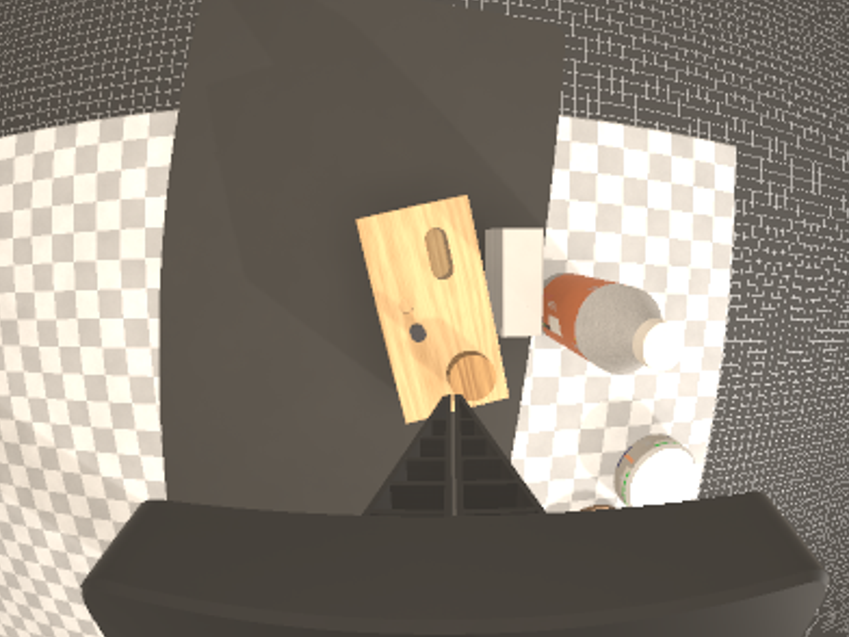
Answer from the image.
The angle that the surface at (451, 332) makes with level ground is 0°.
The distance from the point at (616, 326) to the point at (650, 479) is 23.2 centimeters.
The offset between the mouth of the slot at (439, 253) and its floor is 2.5 centimeters.
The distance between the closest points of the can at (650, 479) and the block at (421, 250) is 16.8 centimeters.
